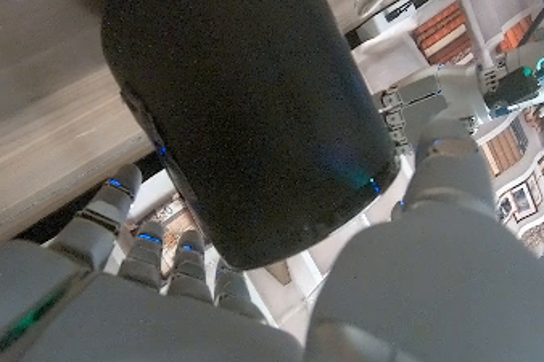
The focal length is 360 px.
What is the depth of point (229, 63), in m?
0.120
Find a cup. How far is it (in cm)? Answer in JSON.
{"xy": [245, 92], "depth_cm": 12.1}
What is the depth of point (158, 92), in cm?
13.1
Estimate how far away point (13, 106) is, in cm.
17.9
